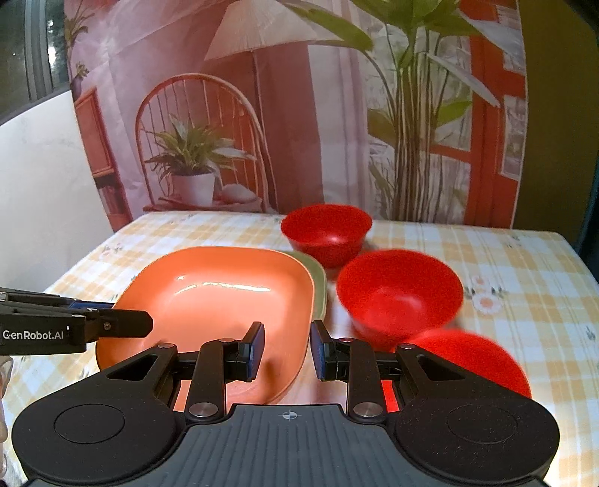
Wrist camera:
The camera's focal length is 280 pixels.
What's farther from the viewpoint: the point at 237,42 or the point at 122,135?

point at 122,135

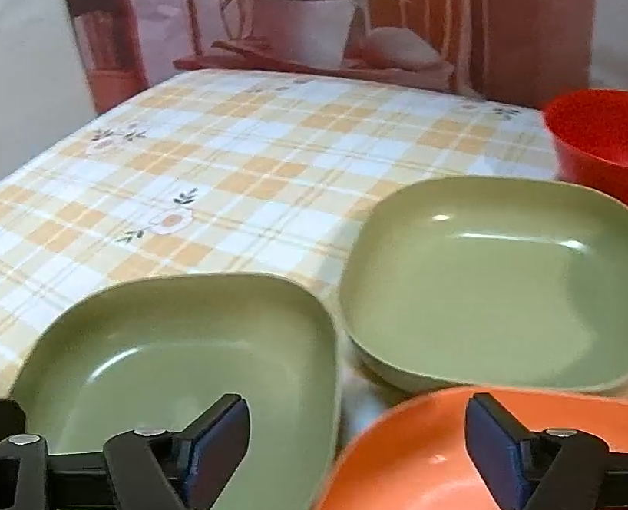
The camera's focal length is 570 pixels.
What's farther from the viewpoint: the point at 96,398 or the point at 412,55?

point at 412,55

